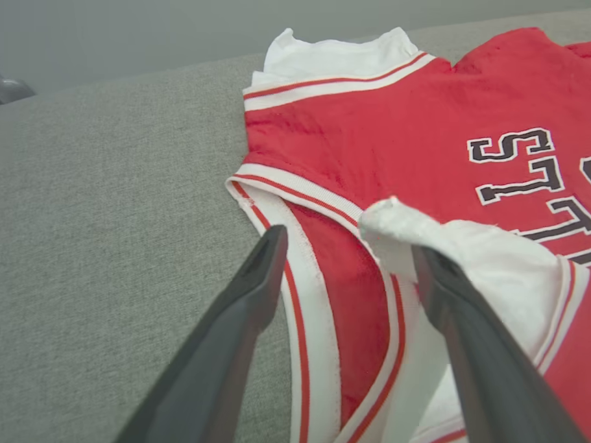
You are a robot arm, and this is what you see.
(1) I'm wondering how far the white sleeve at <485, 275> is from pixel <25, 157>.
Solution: 300 millimetres
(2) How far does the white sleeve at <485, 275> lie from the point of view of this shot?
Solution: 140 millimetres
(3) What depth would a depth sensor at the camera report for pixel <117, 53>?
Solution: 484 millimetres
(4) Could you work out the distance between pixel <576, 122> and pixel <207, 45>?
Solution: 489 millimetres
